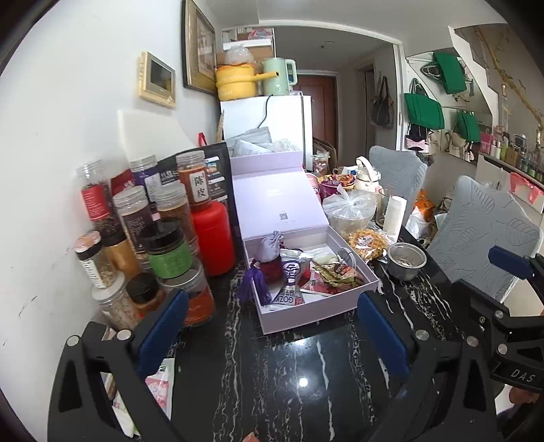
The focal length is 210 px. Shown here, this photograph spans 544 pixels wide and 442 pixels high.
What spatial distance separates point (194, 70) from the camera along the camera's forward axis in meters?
0.648

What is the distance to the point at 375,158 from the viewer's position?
0.942 m

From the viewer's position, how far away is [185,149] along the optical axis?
2.132 ft

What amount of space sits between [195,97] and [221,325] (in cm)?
96.2

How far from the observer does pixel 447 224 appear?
57.4 cm

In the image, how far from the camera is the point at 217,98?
1.137m

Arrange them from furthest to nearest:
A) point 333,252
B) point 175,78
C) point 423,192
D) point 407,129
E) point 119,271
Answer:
point 423,192 → point 407,129 → point 175,78 → point 333,252 → point 119,271

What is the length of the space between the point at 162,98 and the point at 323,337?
0.748 metres

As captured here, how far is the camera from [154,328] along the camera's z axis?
7.2 centimetres

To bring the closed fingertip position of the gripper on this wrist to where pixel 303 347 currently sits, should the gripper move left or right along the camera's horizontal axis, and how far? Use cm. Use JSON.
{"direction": "right", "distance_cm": 5.3}

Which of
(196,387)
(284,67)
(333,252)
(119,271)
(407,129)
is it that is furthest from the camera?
(407,129)

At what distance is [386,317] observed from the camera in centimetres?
7.9

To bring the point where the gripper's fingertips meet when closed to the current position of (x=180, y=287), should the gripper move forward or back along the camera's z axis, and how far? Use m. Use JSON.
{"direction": "forward", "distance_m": 0.162}

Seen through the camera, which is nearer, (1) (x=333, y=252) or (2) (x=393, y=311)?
(2) (x=393, y=311)

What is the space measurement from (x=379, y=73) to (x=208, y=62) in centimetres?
207.5

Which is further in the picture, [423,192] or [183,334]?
[423,192]

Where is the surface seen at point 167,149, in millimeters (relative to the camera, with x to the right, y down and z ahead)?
(-324, -255, 565)

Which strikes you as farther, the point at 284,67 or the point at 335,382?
the point at 284,67

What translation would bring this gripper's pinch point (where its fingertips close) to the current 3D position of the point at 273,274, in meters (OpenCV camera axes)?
(0.006, 0.052, 0.271)

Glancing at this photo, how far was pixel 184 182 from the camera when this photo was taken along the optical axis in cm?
37.5

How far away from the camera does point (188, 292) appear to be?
0.302 m

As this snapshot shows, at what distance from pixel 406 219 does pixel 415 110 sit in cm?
138.6

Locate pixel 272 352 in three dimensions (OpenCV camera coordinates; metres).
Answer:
(0.003, 0.196, 0.294)

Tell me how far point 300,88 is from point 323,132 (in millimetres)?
989

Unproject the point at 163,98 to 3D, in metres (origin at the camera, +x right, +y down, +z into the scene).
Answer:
(-0.335, -0.413, 0.494)

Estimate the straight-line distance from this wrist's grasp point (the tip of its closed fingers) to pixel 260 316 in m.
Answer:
0.216

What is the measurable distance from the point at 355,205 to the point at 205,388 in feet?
1.711
